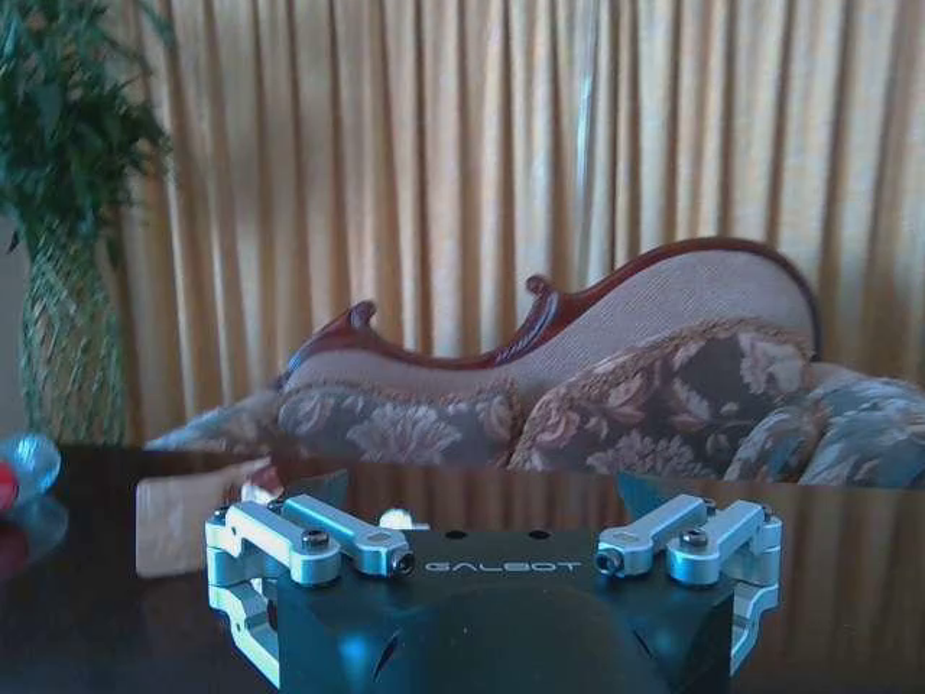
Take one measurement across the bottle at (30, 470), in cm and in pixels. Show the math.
Real size ≈ 6.3 cm
Endpoints: (30, 434), (30, 499)
Size in pixels = 499 - 434 = 65 px
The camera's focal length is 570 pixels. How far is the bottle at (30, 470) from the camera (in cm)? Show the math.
Distance from the camera = focal length × real size / size in pixels = 570 × 6.3 / 65 = 55.2 cm
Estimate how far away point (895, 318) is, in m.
2.061
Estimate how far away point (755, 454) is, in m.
1.138
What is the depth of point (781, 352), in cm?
138.7
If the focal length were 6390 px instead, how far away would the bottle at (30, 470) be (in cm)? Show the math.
Distance from the camera = focal length × real size / size in pixels = 6390 × 6.3 / 65 = 619.3 cm
